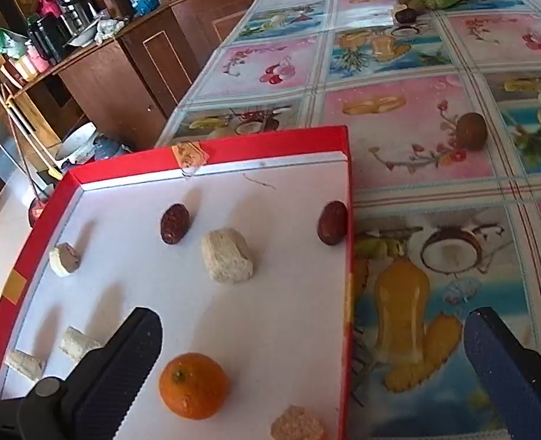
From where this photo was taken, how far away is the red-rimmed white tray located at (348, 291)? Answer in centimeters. approx. 15.2 centimeters
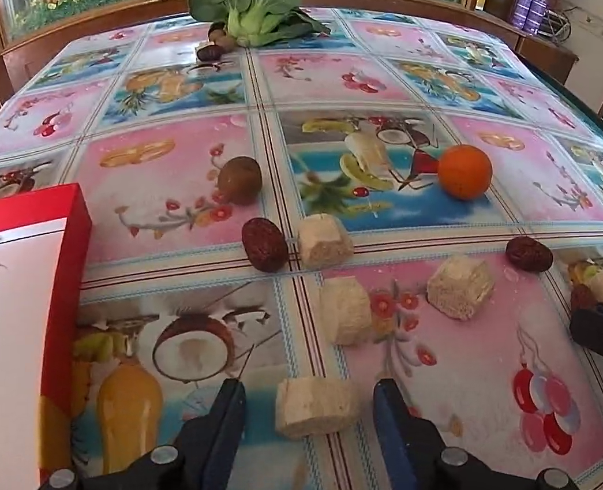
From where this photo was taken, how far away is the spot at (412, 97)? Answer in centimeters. approx. 29.6 centimeters
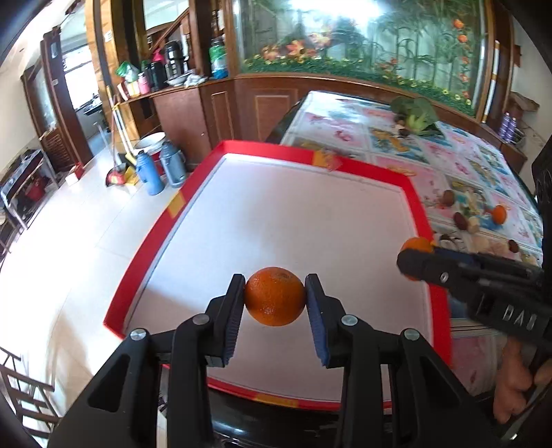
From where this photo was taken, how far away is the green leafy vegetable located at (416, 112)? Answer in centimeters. approx. 37.1 centimeters
